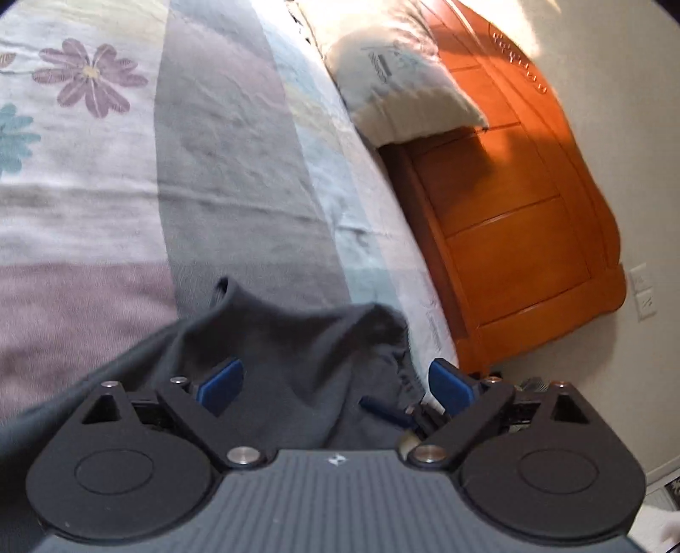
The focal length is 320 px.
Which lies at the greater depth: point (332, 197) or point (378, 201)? point (378, 201)
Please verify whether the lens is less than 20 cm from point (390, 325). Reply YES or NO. NO.
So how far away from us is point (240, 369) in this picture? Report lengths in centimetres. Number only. 14.3
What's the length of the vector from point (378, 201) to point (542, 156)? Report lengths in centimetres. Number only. 57.7
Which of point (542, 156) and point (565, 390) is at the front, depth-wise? point (565, 390)
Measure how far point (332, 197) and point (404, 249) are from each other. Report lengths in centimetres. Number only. 28.9
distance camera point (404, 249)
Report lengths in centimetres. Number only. 68.1
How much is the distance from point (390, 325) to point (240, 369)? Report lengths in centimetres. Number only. 28.0
